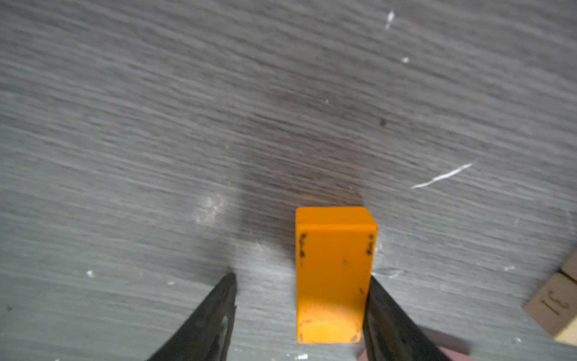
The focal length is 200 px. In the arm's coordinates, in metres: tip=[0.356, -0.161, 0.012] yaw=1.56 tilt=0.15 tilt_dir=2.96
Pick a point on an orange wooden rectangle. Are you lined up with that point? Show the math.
Orange wooden rectangle: at (334, 274)
Spot straight below the gripper: (293, 289)
Offset right in the image ≈ 0.015 m
Offset up in the image ≈ 0.020 m
Image right, in the arm's axes = (cos(yaw), sin(yaw)) = (cos(1.56), sin(1.56)) = (0.011, 1.000)
Image up, in the arm's axes = (-sin(yaw), cos(yaw)) = (-1.000, 0.011)
Move = offset right × image right + offset up × image up = 0.015 × (0.011, 1.000) + 0.020 × (-1.000, 0.011) = (-0.020, 0.015) m
New position = tip + move = (0.356, -0.161) + (-0.020, 0.015) = (0.336, -0.146) m
Length of the move = √((-0.020)² + 0.015²) = 0.025 m
Lined up (within 0.02 m)? 0.025 ≥ 0.02, so no
